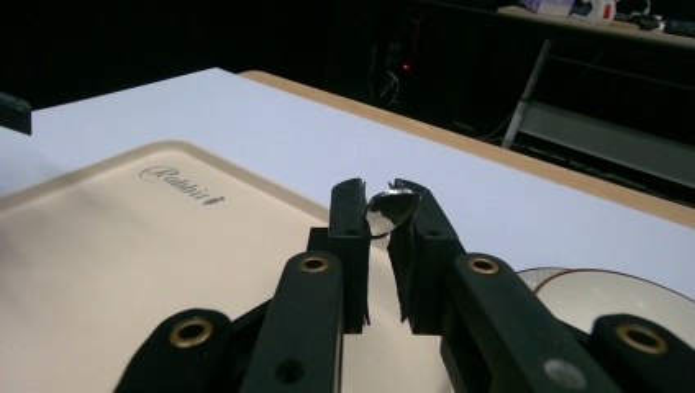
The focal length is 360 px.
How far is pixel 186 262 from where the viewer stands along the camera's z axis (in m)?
0.33

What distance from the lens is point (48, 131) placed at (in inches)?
20.03

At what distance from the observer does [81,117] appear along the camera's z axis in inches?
21.91

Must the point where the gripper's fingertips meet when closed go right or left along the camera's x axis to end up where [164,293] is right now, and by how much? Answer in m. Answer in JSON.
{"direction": "left", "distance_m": 0.164}

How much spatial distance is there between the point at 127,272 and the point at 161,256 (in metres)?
0.03

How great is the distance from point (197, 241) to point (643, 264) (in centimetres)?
48.0

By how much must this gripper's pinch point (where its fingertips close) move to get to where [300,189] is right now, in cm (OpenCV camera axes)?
(-6.7, -1.5, 33.9)

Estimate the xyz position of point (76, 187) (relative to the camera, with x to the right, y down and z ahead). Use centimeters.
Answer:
(-31.2, -1.0, 40.7)

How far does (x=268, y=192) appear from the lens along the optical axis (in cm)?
43.4

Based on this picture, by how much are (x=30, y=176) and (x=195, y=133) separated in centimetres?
20.7

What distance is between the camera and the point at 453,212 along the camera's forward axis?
442 millimetres

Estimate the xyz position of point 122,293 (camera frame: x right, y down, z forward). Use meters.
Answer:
(-0.189, 0.082, 0.297)

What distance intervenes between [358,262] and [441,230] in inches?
0.82

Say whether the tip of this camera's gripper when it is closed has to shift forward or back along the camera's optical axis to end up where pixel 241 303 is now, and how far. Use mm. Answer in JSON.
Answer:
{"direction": "forward", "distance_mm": 188}

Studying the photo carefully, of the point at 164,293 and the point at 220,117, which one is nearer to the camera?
the point at 164,293

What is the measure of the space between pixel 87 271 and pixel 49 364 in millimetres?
88

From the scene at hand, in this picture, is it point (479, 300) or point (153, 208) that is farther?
point (153, 208)

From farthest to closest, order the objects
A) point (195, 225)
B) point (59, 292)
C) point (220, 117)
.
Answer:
point (220, 117) > point (195, 225) > point (59, 292)

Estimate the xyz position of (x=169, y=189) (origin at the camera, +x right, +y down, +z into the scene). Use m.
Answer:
(-0.211, -0.008, 0.422)

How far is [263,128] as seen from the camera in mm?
589

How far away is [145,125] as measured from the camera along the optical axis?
559 mm

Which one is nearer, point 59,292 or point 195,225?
point 59,292

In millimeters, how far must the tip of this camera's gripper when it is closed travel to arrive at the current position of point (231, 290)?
238

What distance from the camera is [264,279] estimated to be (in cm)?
32.5

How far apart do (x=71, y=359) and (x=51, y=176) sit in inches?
10.88

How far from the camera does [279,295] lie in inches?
2.51

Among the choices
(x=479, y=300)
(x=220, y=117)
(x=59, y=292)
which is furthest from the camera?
(x=220, y=117)
